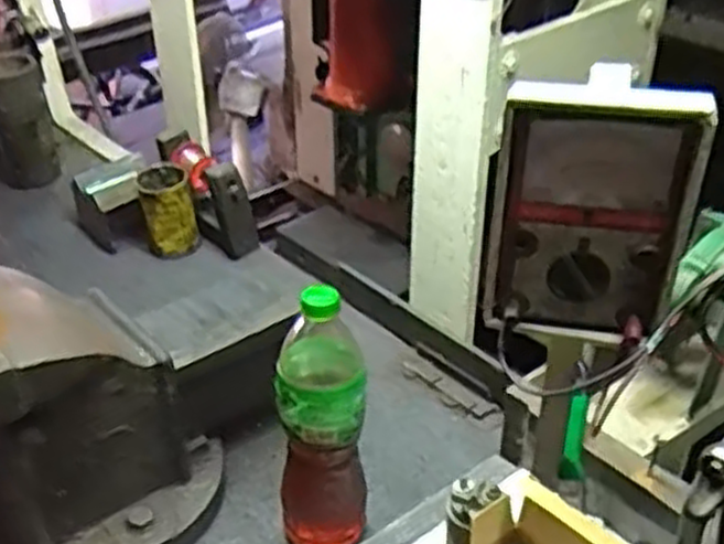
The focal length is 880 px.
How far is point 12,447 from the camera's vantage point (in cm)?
68.0

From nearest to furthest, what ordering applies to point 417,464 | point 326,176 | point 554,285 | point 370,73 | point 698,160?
point 698,160, point 554,285, point 417,464, point 370,73, point 326,176

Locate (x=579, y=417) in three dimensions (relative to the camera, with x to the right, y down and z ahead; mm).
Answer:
(184, 125, 765)

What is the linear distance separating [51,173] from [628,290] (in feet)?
3.527

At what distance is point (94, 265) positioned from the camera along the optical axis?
1.233m

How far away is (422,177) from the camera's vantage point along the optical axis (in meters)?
1.136

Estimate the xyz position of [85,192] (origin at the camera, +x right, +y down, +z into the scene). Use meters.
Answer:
(-0.394, -0.114, 1.226)

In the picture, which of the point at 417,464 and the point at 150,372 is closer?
the point at 150,372

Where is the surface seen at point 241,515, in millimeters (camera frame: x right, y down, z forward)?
(-119, 243, 850)

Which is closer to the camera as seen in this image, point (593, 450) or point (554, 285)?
point (554, 285)

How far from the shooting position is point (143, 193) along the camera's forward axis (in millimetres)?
1195

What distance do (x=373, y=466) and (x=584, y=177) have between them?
0.428m

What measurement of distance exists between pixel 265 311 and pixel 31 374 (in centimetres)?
31.4

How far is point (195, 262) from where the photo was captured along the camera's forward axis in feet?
4.083

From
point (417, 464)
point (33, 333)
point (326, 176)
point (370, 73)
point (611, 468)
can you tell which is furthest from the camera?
point (326, 176)

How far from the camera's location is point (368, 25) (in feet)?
4.574

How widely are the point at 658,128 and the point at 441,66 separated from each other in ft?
1.704

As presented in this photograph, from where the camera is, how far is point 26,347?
65.5 cm

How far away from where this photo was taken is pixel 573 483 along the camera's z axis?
77.7 centimetres

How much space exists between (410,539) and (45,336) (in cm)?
37.3

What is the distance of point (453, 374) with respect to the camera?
101.9cm

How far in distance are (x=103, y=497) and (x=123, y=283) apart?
487mm

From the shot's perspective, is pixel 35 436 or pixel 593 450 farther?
pixel 593 450
